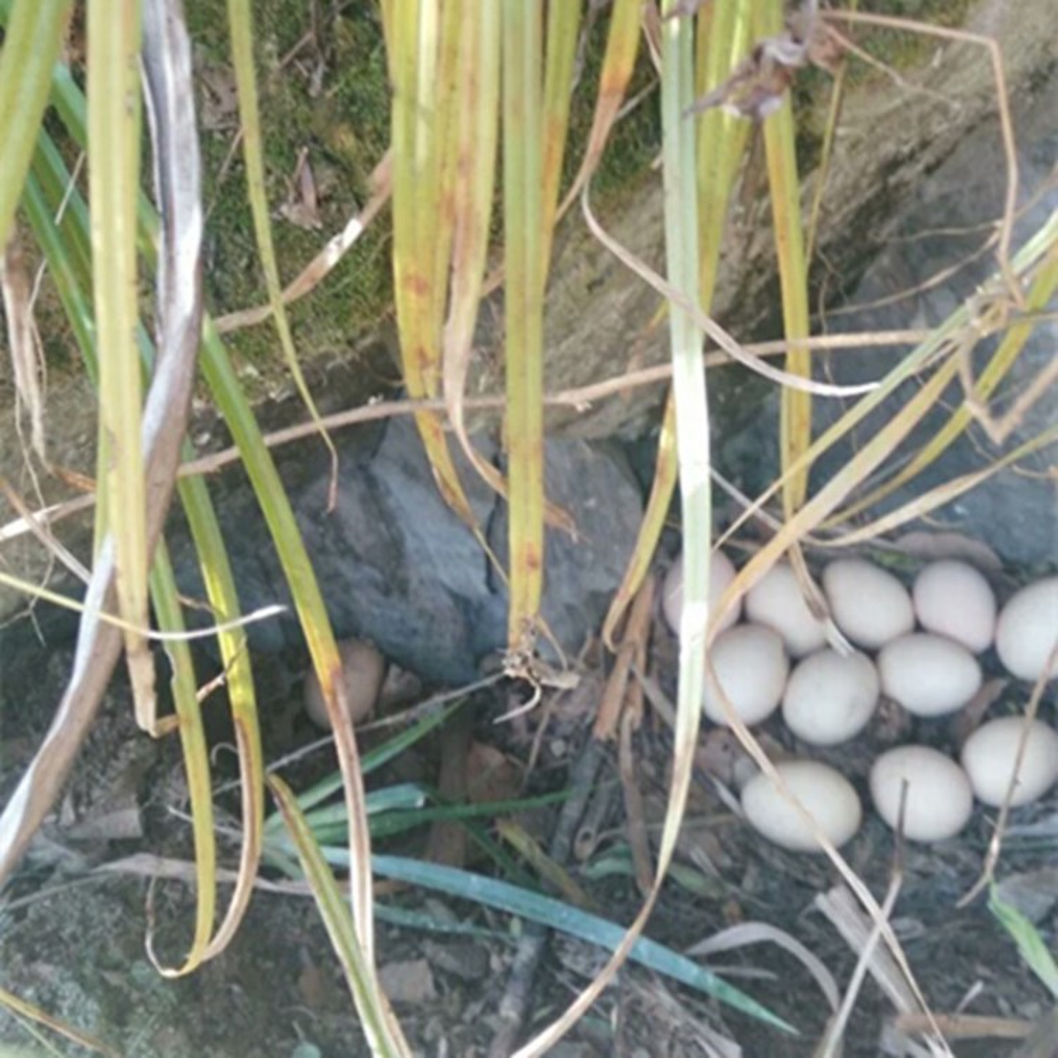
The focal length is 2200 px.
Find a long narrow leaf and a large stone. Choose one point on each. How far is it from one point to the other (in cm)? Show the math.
Long narrow leaf: at (569, 926), depth ~ 96.3 cm
Large stone: at (432, 550), depth ~ 108.8 cm
Difference in the image plane ~ 17.5 cm
Depth difference = 108.8 - 96.3 = 12.5 cm
Distance = sqrt(difference in the image plane**2 + depth difference**2) = sqrt(17.5**2 + 12.5**2) = 21.5 cm
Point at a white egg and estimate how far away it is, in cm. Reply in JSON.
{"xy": [811, 797], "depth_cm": 104.0}
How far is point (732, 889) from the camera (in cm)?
104.0
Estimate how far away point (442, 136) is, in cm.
71.6
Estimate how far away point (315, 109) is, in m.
0.825
